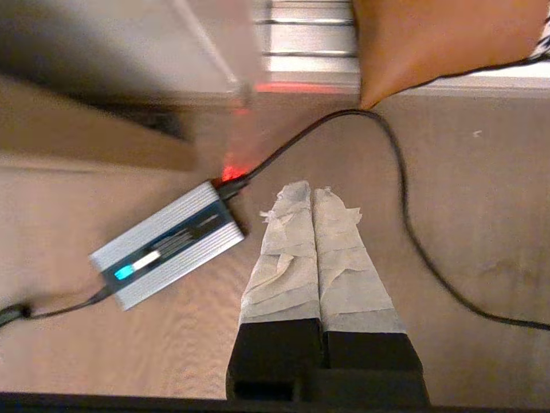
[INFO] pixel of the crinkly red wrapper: not in view
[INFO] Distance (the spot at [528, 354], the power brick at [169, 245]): 59.6cm
